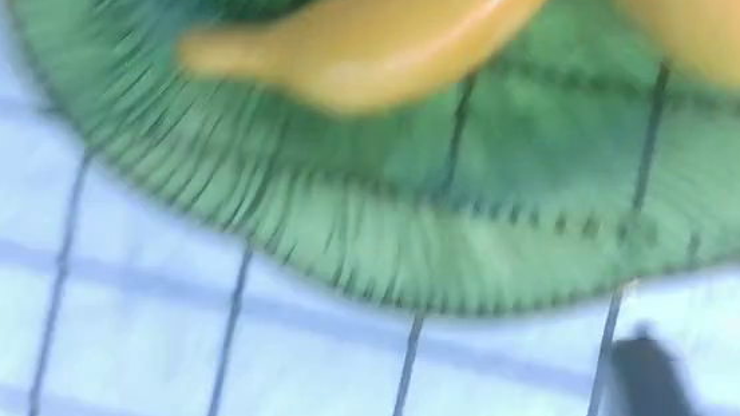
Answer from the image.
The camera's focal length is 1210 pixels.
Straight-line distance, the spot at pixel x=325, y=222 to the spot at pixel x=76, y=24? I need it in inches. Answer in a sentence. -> The distance from the spot at pixel x=325, y=222 to the spot at pixel x=76, y=24 is 3.3 in.
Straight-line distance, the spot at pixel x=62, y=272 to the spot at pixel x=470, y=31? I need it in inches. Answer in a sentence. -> The distance from the spot at pixel x=62, y=272 to the spot at pixel x=470, y=31 is 5.4 in.
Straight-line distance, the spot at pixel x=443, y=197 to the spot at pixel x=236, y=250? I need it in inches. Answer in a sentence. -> The distance from the spot at pixel x=443, y=197 to the spot at pixel x=236, y=250 is 2.4 in.
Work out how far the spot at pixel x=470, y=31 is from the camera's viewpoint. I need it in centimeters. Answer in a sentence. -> From the lens, the spot at pixel x=470, y=31 is about 29.0 cm away.
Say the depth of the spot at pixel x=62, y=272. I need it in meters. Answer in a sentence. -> Along the camera's viewing axis, the spot at pixel x=62, y=272 is 0.345 m out.
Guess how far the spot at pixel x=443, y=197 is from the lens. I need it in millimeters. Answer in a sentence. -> The spot at pixel x=443, y=197 lies at roughly 315 mm from the camera.
